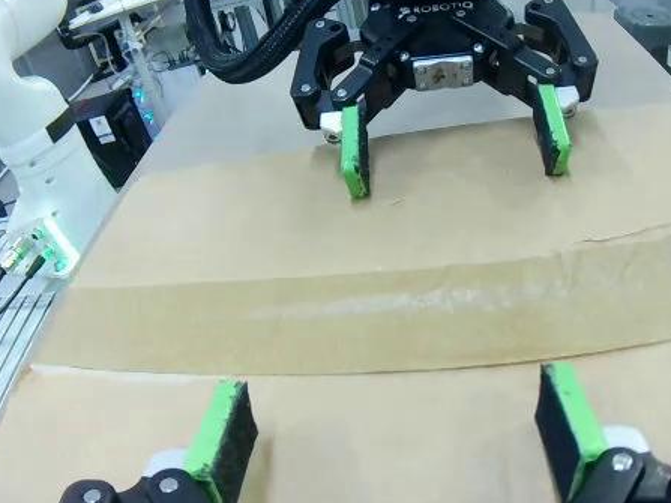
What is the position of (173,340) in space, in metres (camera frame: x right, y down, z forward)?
(-0.061, 0.033, 0.197)

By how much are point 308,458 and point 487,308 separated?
0.085 meters

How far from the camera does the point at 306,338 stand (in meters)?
0.191

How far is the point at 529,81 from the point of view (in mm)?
237

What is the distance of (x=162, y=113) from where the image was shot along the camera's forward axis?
7.285 feet

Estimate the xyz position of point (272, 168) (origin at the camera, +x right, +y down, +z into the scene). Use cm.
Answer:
(-3.5, -4.5, 29.3)

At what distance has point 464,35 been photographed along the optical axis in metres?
0.254

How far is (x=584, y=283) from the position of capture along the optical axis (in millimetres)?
187

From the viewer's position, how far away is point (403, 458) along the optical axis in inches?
5.54

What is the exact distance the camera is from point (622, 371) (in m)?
0.142

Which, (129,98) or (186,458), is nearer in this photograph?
(186,458)

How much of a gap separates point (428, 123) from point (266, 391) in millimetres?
387

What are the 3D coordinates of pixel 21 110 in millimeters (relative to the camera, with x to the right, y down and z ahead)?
(-375, -163, 557)

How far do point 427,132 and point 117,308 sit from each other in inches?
7.07

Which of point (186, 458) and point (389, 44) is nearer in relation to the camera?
point (186, 458)

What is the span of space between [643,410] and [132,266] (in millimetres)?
211

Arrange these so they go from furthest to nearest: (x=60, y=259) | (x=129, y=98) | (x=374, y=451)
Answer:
(x=129, y=98)
(x=60, y=259)
(x=374, y=451)

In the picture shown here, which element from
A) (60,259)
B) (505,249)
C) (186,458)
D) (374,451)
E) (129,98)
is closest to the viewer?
(186,458)

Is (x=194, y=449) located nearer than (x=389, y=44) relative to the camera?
Yes

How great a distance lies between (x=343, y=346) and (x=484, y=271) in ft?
0.207

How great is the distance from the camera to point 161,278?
0.228 metres

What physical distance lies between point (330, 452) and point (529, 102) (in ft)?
0.643

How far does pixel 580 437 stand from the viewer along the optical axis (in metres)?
0.100
